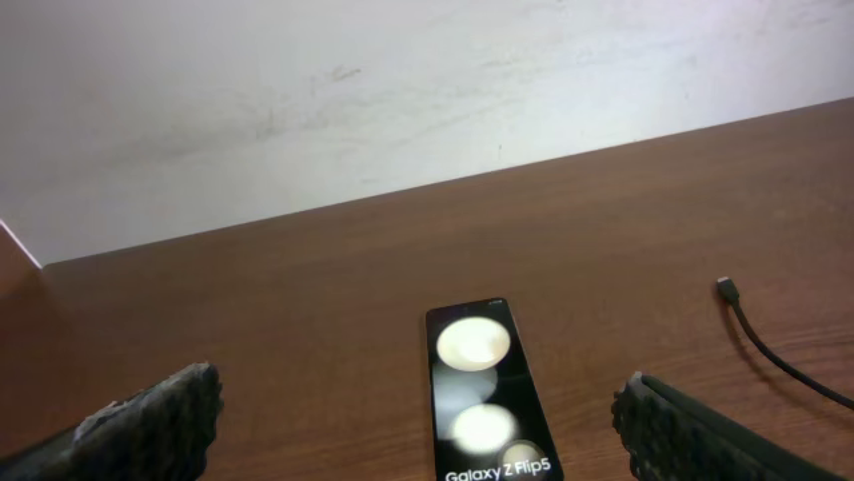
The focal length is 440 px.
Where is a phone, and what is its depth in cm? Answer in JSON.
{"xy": [494, 445], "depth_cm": 25.9}
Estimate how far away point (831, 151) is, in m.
0.491
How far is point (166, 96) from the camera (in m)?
0.541
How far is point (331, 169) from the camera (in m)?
0.606
